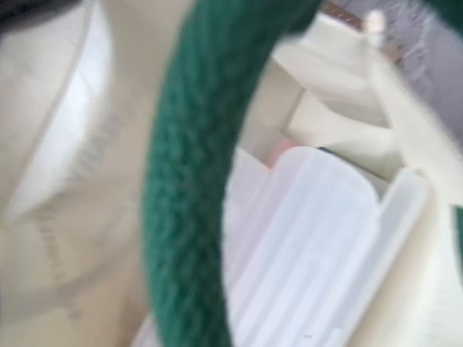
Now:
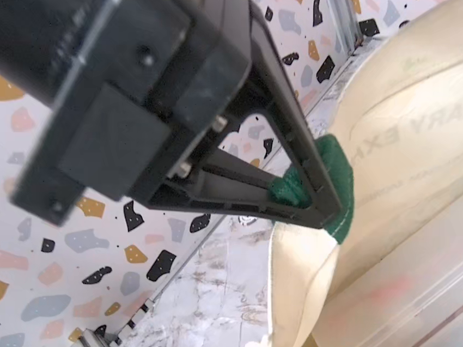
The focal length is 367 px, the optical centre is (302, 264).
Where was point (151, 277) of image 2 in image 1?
hidden
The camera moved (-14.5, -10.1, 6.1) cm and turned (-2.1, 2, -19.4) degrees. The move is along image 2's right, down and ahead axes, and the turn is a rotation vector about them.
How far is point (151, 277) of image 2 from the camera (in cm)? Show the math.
In image 1: hidden, so can't triangulate
Estimated depth ≈ 62.7 cm
